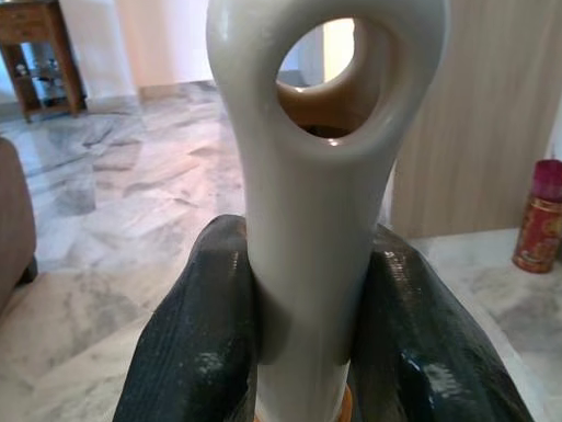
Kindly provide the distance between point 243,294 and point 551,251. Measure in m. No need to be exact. 1.36 m.
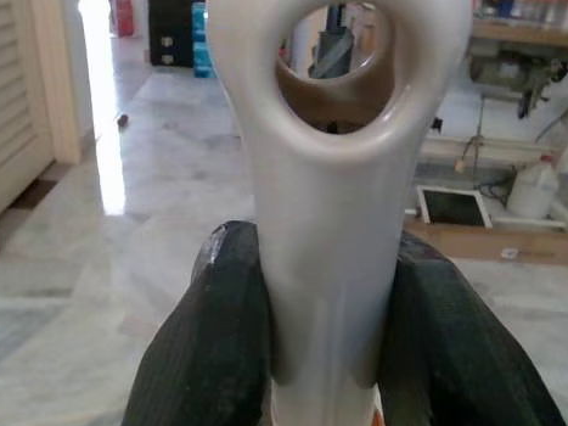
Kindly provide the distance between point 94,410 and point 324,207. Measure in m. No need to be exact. 1.09 m.
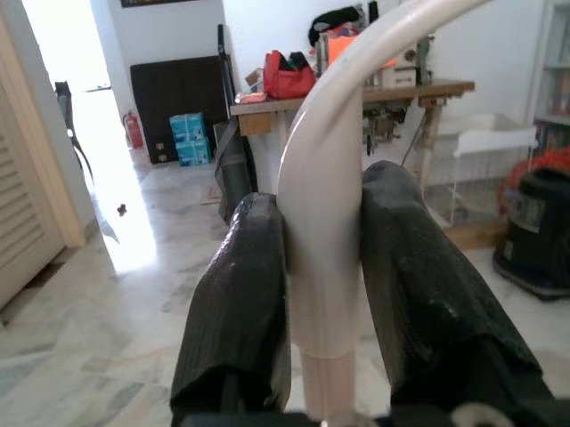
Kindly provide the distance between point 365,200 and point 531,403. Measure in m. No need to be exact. 0.05 m.
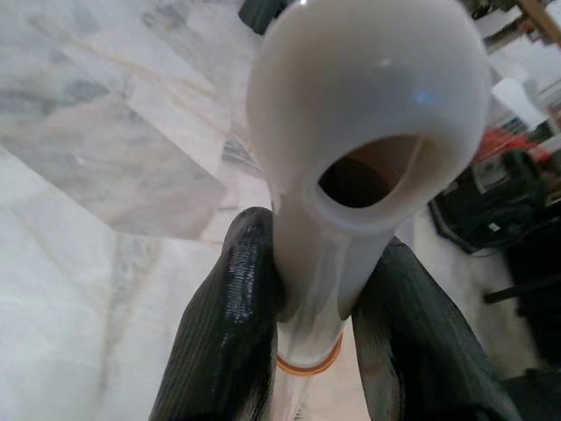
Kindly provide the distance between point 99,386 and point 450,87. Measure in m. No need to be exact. 0.76 m.
